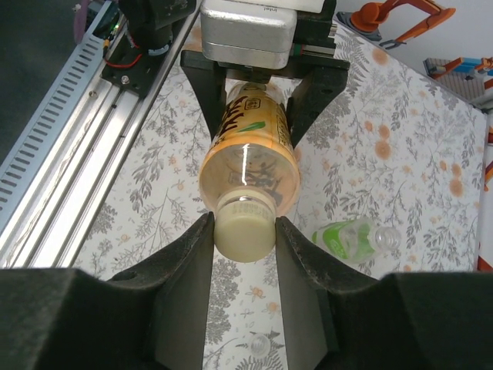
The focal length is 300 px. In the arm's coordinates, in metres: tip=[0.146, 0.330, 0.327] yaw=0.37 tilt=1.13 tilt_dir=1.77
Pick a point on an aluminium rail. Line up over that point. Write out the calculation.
Aluminium rail: pixel (85, 131)
Where the gripper would land: (244, 222)
Gap right in the image ≈ -0.131 m
Gap up in the image ≈ 0.157 m
Image right, in the arm's axes = (cos(yaw), sin(yaw)) = (cos(0.37), sin(0.37)) = (0.932, 0.362)
Image up, in the arm's axes = (-sin(yaw), cos(yaw)) = (-0.362, 0.932)
Move = gap right × image right + gap up × image up = -0.131 × (0.932, 0.362) + 0.157 × (-0.362, 0.932) = (-0.179, 0.099) m
Target = tip + move = (0.146, 0.330) + (-0.179, 0.099) = (-0.033, 0.429) m
Distance to move = √((-0.179)² + 0.099²) = 0.205 m
Lined up to begin with (within 0.02 m)? 0.205 ≥ 0.02, so no
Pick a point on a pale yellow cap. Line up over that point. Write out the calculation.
Pale yellow cap: pixel (245, 227)
Where the gripper would land: (244, 222)
Gap right in the image ≈ -0.002 m
Gap up in the image ≈ -0.003 m
Image right, in the arm's axes = (cos(yaw), sin(yaw)) = (cos(0.37), sin(0.37)) = (0.932, 0.362)
Image up, in the arm's axes = (-sin(yaw), cos(yaw)) = (-0.362, 0.932)
Move = gap right × image right + gap up × image up = -0.002 × (0.932, 0.362) + (-0.003) × (-0.362, 0.932) = (-0.001, -0.004) m
Target = tip + move = (0.146, 0.330) + (-0.001, -0.004) = (0.145, 0.326) m
Distance to move = √((-0.001)² + (-0.004)²) = 0.004 m
Lined up to begin with (within 0.02 m)? 0.004 < 0.02, so yes
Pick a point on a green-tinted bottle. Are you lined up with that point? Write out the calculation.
Green-tinted bottle: pixel (350, 237)
Where the gripper would land: (244, 222)
Gap right in the image ≈ 0.223 m
Gap up in the image ≈ 0.009 m, ignoring height (the point only appears below the landing spot because of the viewpoint)
Image right, in the arm's axes = (cos(yaw), sin(yaw)) = (cos(0.37), sin(0.37)) = (0.932, 0.362)
Image up, in the arm's axes = (-sin(yaw), cos(yaw)) = (-0.362, 0.932)
Move = gap right × image right + gap up × image up = 0.223 × (0.932, 0.362) + 0.009 × (-0.362, 0.932) = (0.205, 0.089) m
Target = tip + move = (0.146, 0.330) + (0.205, 0.089) = (0.351, 0.419) m
Distance to move = √(0.205² + 0.089²) = 0.223 m
Lined up (within 0.02 m)? 0.223 ≥ 0.02, so no
